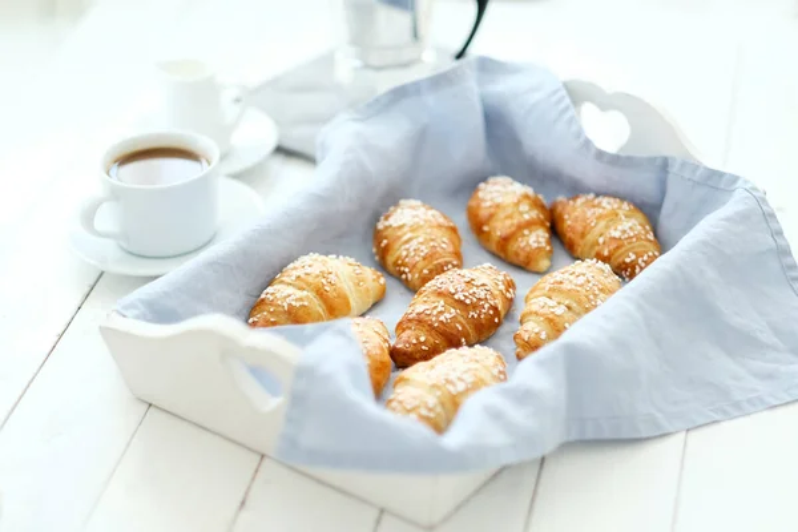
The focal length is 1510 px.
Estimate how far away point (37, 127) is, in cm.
130.7
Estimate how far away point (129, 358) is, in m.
0.98
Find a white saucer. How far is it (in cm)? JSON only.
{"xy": [145, 266], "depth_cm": 110.5}
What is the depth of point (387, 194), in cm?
117.3
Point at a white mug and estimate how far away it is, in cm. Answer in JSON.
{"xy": [158, 202], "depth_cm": 108.7}
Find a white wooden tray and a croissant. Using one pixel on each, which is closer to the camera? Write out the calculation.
White wooden tray: at (257, 415), depth ≈ 93.7 cm
Croissant: at (318, 291), depth ≈ 104.4 cm
Depths: 93.7 < 104.4
Closer: white wooden tray
